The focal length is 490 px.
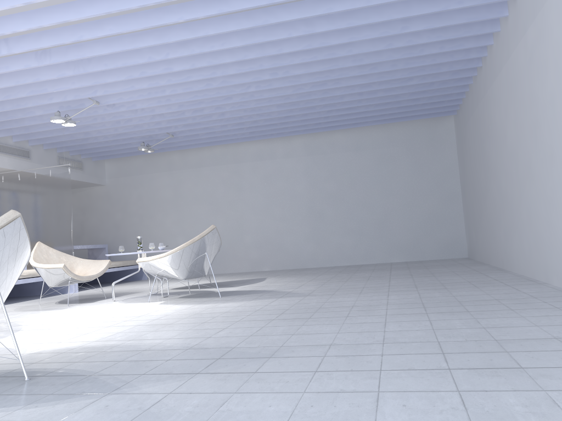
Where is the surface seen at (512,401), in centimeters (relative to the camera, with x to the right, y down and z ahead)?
(68, 56, 142)

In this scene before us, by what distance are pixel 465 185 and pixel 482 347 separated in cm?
641

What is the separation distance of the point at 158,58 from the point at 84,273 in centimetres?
281

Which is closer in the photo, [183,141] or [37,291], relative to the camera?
[37,291]

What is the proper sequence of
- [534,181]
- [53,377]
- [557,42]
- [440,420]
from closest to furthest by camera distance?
1. [440,420]
2. [53,377]
3. [557,42]
4. [534,181]

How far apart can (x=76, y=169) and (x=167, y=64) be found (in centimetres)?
486

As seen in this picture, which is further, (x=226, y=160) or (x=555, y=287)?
(x=226, y=160)

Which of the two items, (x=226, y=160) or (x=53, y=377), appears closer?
(x=53, y=377)

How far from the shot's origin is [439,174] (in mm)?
8715

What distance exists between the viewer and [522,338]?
220cm

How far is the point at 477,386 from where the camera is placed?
5.20 feet

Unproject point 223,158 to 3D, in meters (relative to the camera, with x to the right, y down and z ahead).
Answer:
(-1.15, -1.03, 9.66)

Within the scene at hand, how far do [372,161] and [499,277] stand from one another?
447cm

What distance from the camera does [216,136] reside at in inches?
335

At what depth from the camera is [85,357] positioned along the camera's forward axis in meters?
2.53

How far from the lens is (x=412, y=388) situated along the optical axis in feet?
5.28

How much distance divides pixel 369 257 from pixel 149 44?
5.74m

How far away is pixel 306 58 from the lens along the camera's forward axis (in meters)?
5.30

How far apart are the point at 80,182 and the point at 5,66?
484 cm

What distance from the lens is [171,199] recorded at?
32.4 ft

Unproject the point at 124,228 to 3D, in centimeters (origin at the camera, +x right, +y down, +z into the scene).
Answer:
(-325, 38, 1009)

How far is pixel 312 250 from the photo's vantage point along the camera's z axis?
361 inches

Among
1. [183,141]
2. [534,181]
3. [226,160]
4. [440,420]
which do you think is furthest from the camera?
[226,160]
